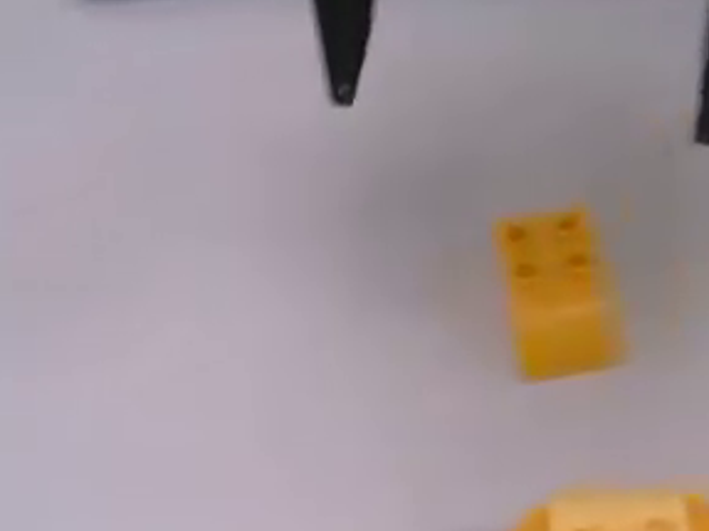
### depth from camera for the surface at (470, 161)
Roughly 37 cm

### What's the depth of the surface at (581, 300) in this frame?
Roughly 28 cm

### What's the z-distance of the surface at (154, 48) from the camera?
Roughly 47 cm

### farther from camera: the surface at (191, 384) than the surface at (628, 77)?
No

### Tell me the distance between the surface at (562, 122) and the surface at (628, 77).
Roughly 4 cm

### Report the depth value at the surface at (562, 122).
Roughly 37 cm

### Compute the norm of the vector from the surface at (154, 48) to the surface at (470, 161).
Roughly 18 cm

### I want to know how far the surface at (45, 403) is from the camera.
Roughly 33 cm

